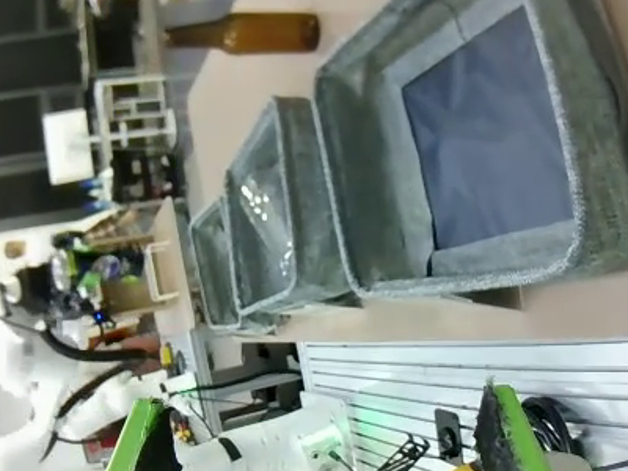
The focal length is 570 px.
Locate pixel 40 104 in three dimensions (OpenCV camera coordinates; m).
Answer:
(-2.413, -1.191, 4.613)

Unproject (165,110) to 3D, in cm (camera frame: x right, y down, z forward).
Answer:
(-141.7, -121.0, 531.7)

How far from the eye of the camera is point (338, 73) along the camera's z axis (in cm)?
53.2

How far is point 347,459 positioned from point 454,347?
44.2 cm

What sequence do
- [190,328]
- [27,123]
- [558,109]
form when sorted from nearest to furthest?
[558,109], [190,328], [27,123]

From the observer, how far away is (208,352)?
8.382ft

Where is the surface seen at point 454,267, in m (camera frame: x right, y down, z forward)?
(0.125, 0.028, 0.502)

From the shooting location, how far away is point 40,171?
15.356ft

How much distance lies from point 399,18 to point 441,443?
607mm

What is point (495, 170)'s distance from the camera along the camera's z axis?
44.2 centimetres

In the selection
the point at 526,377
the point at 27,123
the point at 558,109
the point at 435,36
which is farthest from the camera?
the point at 27,123

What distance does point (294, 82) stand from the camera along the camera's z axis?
2.580ft

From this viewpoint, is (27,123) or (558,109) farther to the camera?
(27,123)

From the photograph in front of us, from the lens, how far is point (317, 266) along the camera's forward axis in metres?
0.573

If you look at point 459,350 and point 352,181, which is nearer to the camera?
point 352,181

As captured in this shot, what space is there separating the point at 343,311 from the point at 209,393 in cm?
179.9

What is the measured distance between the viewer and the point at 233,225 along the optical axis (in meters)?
0.841

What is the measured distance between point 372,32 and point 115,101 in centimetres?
513.0

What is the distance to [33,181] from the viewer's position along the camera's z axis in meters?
4.663

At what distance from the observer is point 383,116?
21.94 inches

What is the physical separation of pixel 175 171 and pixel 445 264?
5.218 metres

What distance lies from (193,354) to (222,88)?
5.231ft
